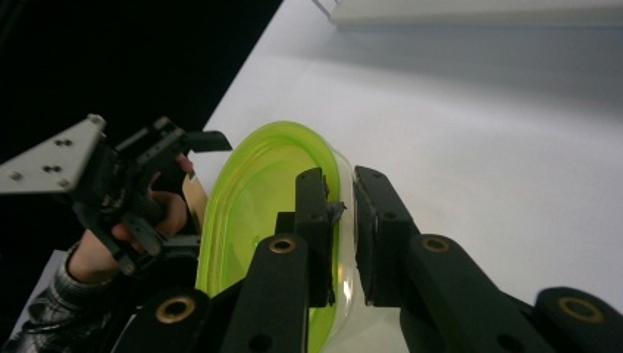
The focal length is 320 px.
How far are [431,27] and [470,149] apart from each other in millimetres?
113

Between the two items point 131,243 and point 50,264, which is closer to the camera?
point 131,243

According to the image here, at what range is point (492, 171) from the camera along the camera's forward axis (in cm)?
16.7

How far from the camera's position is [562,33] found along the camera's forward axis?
0.169 meters

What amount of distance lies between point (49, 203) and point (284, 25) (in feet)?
3.370

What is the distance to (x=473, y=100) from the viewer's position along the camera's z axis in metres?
0.191

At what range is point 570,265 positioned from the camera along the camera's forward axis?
0.425 ft

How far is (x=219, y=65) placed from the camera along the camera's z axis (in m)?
1.114

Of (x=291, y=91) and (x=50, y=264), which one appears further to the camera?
(x=50, y=264)

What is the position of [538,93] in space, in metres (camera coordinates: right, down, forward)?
(0.119, -0.043, 0.165)

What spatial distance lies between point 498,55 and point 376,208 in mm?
166

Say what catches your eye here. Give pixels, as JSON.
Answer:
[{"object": "bowl", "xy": [256, 199]}]

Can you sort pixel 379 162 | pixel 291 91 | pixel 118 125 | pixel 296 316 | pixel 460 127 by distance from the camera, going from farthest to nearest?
pixel 118 125
pixel 291 91
pixel 379 162
pixel 460 127
pixel 296 316

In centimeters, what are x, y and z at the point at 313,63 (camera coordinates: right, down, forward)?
(0.3, -12.1, 34.5)

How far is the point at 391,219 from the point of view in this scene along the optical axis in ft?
0.249

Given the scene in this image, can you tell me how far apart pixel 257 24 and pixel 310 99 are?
0.945m

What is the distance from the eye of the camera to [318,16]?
1.252ft

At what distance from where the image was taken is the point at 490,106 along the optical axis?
0.182 m
